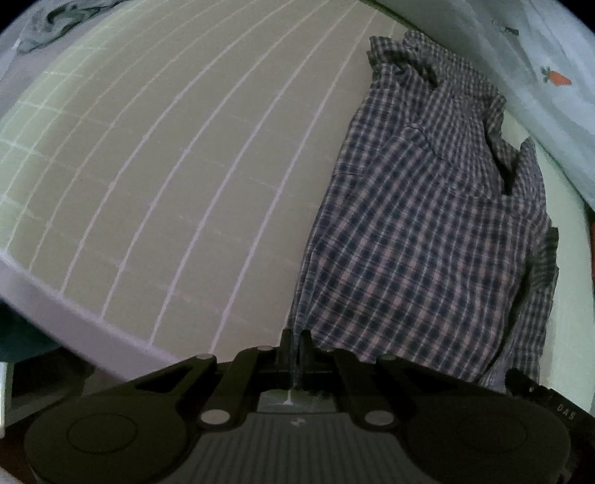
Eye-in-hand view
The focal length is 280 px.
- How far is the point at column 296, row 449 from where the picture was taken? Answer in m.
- I'd estimate 0.051 meters.
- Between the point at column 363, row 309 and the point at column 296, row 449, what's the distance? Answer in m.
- I'd say 0.132 meters.
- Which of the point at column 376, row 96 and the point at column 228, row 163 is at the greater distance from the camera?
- The more distant is the point at column 376, row 96.
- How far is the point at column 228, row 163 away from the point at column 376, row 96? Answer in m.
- Around 0.154 meters, point to point.
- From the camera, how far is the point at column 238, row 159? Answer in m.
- Estimated at 0.182 meters.
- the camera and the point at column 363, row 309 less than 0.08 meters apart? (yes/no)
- no
